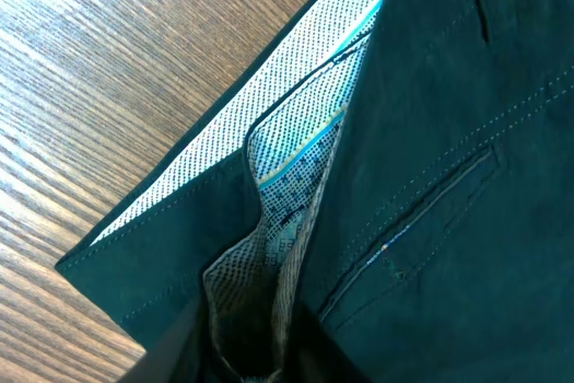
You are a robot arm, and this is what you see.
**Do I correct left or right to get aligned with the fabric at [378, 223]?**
right

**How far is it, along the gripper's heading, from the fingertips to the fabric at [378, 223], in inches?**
2.8

